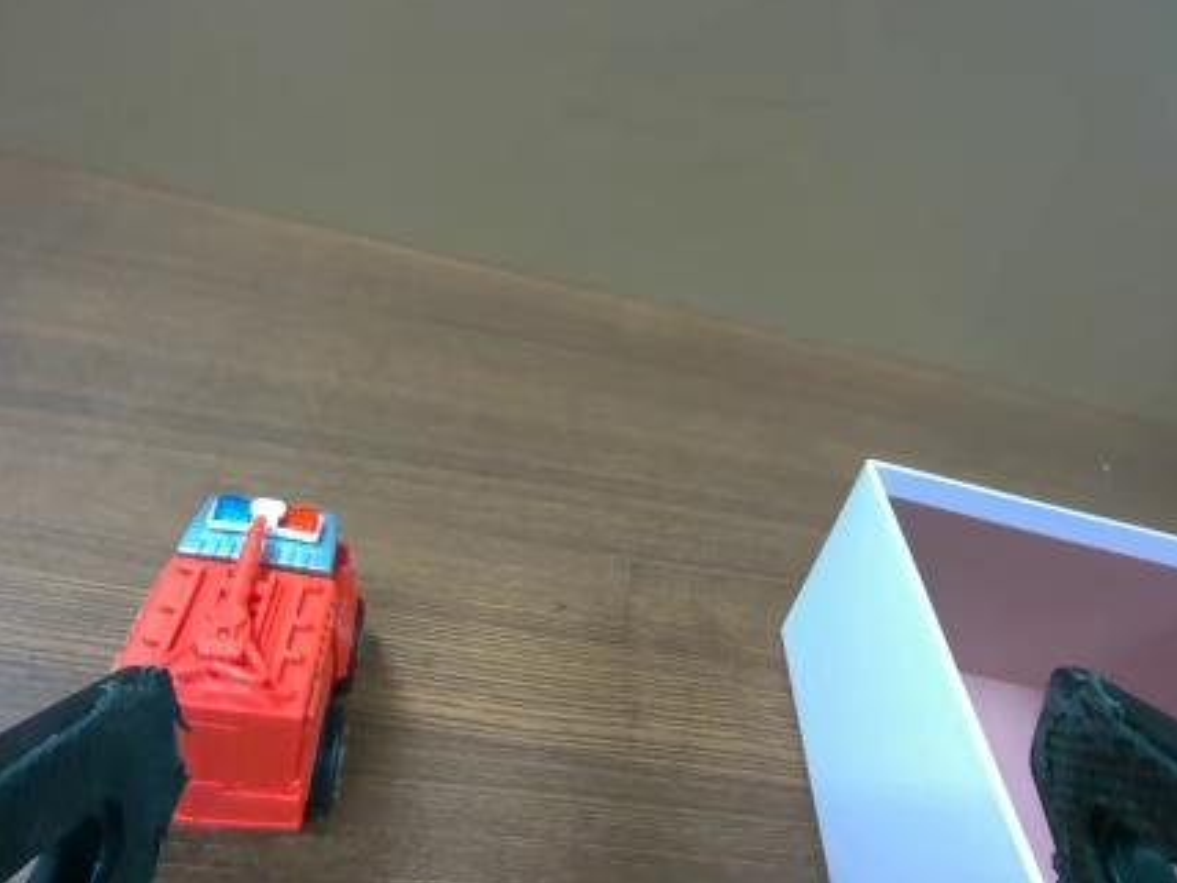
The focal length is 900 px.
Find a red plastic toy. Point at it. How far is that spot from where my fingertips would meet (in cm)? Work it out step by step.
Where the fingertips would meet: pixel (603, 712), depth ~ 9.5 cm
Red plastic toy: pixel (254, 614), depth ~ 22.2 cm
Forward = object depth - fingertip depth = 22.2 - 9.5 = 12.7 cm
Right of the fingertips ~ -8.8 cm
Down from the fingertips ~ 2.1 cm
Total distance = sqrt(forward**2 + right**2 + down**2) = sqrt(12.7**2 + (-8.8)**2 + 2.1**2) = 15.6 cm
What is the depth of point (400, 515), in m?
0.37
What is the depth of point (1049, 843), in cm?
31.6
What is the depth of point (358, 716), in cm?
28.6
